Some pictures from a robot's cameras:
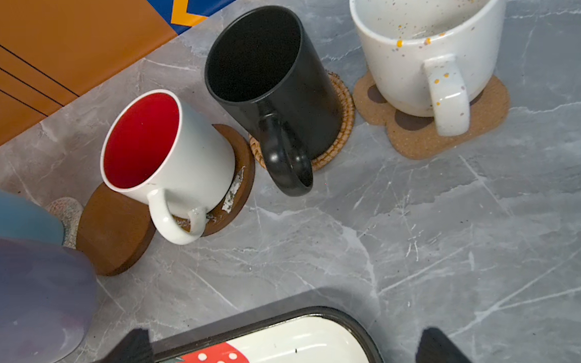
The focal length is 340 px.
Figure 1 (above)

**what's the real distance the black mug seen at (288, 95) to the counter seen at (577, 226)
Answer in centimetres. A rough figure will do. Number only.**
19

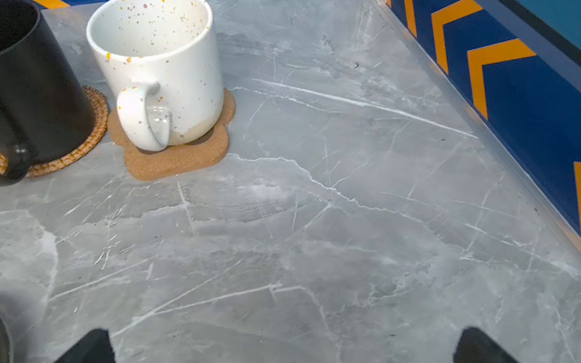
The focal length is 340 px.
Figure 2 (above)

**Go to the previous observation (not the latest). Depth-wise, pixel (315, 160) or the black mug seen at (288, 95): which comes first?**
black mug seen at (288, 95)

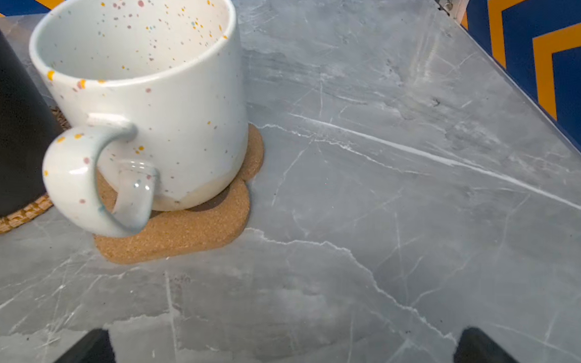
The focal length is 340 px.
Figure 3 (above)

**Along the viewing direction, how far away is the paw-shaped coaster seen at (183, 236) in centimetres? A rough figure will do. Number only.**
20

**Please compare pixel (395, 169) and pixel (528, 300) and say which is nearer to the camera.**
pixel (528, 300)

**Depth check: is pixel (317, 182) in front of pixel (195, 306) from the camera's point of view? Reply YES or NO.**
NO

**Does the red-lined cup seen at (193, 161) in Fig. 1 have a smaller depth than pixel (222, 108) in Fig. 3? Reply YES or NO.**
NO

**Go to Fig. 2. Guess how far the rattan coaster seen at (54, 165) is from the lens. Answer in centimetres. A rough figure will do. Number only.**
29

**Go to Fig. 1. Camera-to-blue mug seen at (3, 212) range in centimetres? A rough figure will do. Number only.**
34

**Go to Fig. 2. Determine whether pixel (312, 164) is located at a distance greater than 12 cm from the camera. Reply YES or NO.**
YES

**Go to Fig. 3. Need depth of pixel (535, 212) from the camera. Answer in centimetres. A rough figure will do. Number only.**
21

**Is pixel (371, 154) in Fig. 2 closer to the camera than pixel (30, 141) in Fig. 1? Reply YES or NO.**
YES

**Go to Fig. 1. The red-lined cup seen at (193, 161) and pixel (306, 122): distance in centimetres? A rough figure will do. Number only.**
9

